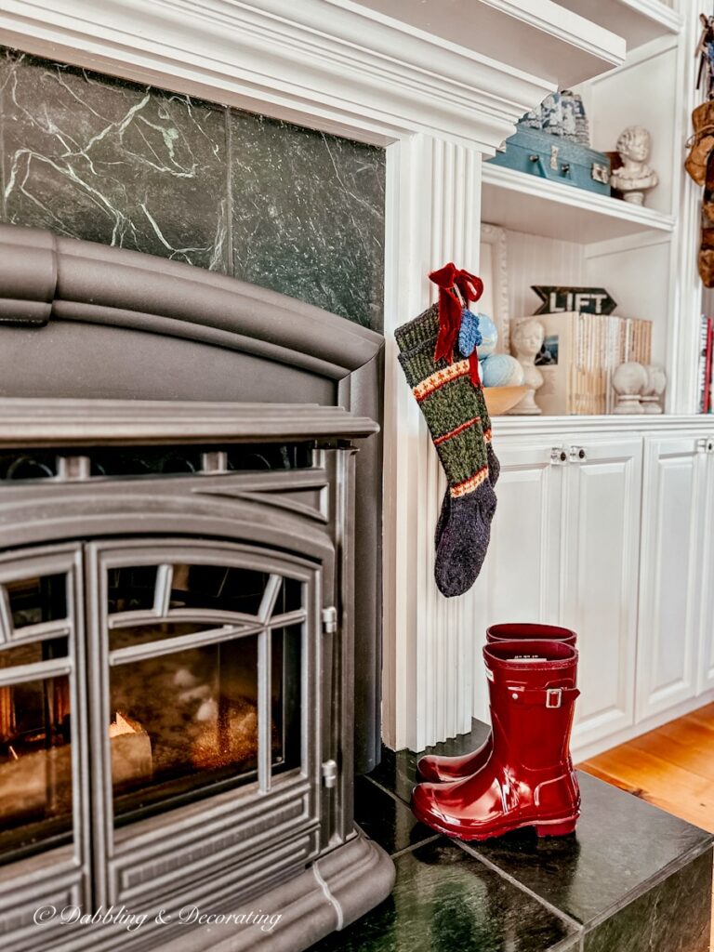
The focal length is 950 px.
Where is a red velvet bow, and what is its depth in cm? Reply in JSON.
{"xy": [453, 310], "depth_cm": 148.1}
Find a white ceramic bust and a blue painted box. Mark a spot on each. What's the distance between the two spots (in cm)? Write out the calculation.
White ceramic bust: pixel (526, 358), depth ≈ 216.0 cm
Blue painted box: pixel (555, 160), depth ≈ 204.0 cm
Gap across the image ≈ 41.2 cm
Depth gap = 216.0 - 204.0 = 12.0 cm
Total distance = √(gap across the image² + depth gap²) = √(41.2² + 12.0²) = 42.9 cm
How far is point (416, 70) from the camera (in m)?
1.434
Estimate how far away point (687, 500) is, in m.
2.257
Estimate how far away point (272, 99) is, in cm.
138.9
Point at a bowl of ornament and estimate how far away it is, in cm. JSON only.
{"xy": [498, 371], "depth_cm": 177.0}
